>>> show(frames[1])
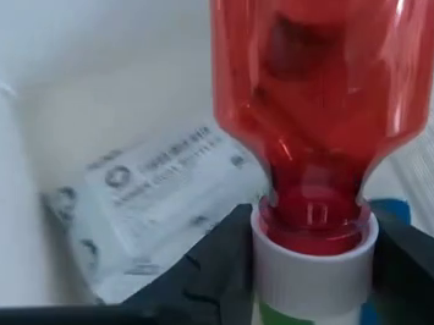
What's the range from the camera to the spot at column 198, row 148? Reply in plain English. It's about 29.2 cm away.
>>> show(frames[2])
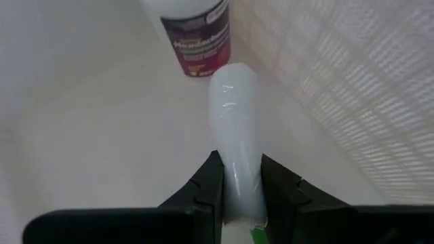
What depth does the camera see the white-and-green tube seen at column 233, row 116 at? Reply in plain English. The white-and-green tube seen at column 233, row 116 sits about 9.5 cm away.
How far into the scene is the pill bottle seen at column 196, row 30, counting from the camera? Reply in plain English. 15.4 cm from the camera.
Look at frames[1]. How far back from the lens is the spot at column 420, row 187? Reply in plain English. Estimated at 27.9 cm.
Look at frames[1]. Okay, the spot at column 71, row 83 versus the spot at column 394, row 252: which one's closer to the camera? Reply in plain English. The closer one is the spot at column 394, row 252.
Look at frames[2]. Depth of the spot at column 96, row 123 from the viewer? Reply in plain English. About 21.5 cm.
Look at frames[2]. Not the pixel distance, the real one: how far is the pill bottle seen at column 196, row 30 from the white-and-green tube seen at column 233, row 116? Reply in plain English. ~8.9 cm
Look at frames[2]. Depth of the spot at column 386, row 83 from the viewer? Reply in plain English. 12.2 cm, roughly.
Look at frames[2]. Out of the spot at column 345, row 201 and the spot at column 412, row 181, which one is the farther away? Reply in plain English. The spot at column 345, row 201 lies farther out.
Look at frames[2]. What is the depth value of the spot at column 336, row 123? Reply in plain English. It's about 17.9 cm away.
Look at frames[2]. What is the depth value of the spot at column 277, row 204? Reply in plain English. Depth: 7.2 cm.
